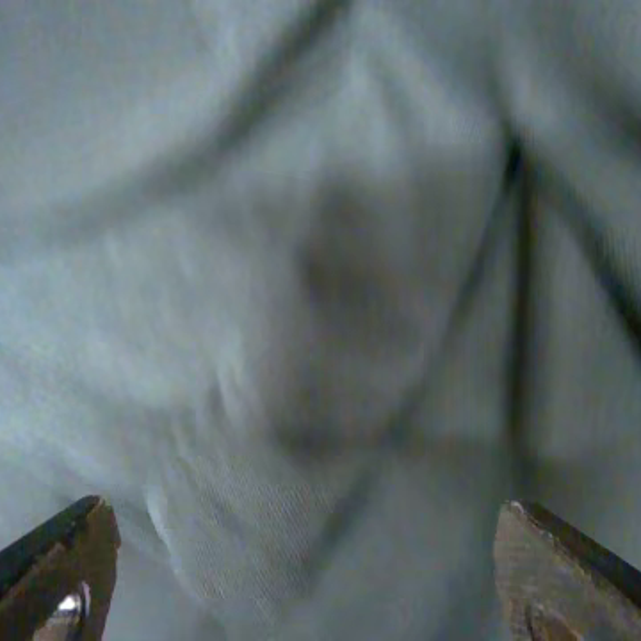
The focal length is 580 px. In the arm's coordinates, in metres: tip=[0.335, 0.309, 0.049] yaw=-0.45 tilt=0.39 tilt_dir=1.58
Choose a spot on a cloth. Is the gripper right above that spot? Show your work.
Cloth: at (307, 273)
Where the gripper would land: (345, 433)
Error right in the picture ~ -0.011 m
Error up in the picture ~ 0.043 m
Picture right, in the arm's axes = (cos(yaw), sin(yaw)) = (cos(-0.45), sin(-0.45)) = (0.900, -0.435)
Picture up, in the arm's axes = (-sin(yaw), cos(yaw)) = (0.435, 0.900)
Move = error right * picture right + error up * picture up = -0.011 * (0.900, -0.435) + 0.043 * (0.435, 0.900) = (0.009, 0.043) m
Goal = tip + move = (0.335, 0.309) + (0.009, 0.043) = (0.344, 0.352) m
Length of the move = sqrt(0.009**2 + 0.043**2) = 0.044 m
Lined up (within 0.02 m)? 0.044 >= 0.02, so no
